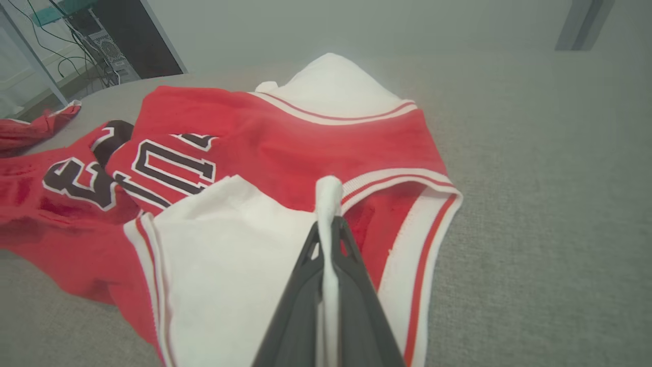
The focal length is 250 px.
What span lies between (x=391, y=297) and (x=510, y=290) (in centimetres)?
5.5

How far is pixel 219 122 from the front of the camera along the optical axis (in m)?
0.170

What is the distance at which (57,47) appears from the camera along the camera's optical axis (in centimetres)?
123.7

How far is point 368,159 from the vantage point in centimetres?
14.0

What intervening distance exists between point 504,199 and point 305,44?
0.585 metres

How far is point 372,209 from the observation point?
12.8cm

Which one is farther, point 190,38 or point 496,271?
point 190,38

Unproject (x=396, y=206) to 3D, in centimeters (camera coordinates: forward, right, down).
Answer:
(13.4, 3.8, 1.3)

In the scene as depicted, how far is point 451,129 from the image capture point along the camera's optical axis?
0.607 ft

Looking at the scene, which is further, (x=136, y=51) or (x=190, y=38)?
(x=136, y=51)

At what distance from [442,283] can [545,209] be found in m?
0.073

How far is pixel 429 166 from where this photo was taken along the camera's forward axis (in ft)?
0.466

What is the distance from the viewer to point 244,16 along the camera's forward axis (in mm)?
589

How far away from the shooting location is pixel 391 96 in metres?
0.193

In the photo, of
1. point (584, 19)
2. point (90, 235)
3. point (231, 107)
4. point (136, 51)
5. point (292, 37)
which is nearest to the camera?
point (90, 235)

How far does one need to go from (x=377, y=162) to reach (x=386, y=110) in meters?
0.053

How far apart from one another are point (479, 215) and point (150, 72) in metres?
1.342

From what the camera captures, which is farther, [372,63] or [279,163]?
[372,63]

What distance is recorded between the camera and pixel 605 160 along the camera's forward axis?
147mm

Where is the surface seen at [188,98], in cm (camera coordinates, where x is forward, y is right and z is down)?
(19.2, -10.4, -6.4)

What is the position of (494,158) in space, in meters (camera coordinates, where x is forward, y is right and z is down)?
(0.160, 0.110, -0.016)

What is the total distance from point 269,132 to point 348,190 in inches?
2.39

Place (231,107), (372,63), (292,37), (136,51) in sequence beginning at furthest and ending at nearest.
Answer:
(136,51)
(292,37)
(372,63)
(231,107)
